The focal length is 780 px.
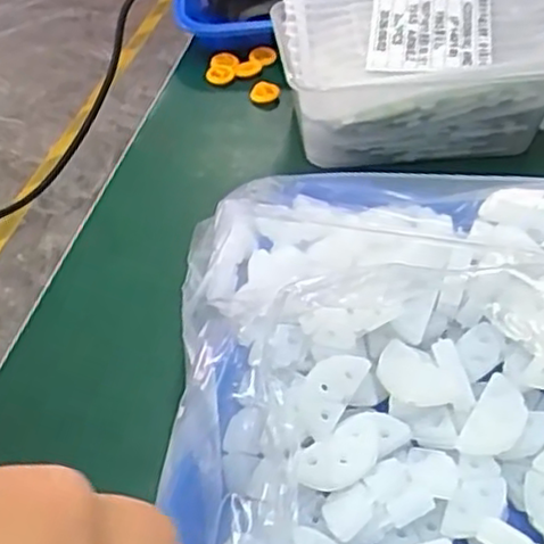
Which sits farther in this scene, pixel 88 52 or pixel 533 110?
pixel 88 52

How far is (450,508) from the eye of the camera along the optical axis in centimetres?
28.3

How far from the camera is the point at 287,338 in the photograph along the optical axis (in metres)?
0.331

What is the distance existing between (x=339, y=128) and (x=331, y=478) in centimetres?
21.7

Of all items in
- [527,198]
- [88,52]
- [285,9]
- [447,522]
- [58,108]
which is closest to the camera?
[447,522]

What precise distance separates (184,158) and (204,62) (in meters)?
0.103

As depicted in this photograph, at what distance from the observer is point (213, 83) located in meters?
0.541

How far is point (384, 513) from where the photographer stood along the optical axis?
28.3 centimetres

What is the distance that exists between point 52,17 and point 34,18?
0.079 m

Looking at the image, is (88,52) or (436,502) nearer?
(436,502)

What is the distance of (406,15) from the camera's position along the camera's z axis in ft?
1.532

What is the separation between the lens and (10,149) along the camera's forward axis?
5.226ft

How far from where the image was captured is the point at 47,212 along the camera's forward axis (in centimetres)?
147.5

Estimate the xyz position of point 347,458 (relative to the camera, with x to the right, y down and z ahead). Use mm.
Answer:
(28, 70, 295)

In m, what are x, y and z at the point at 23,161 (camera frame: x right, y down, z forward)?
(-0.507, -0.226, 1.569)

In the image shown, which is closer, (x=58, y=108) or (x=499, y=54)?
(x=499, y=54)

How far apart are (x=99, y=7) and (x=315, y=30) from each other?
67.46 inches

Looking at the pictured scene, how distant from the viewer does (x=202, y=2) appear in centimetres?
60.0

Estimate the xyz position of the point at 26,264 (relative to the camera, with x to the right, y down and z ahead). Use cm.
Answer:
(-42.8, -1.3, 135.1)

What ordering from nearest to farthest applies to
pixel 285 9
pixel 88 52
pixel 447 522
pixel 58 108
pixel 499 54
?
pixel 447 522 < pixel 499 54 < pixel 285 9 < pixel 58 108 < pixel 88 52

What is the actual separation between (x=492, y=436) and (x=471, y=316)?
0.210ft

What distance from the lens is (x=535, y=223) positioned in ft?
1.148

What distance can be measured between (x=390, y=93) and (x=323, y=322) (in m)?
0.158
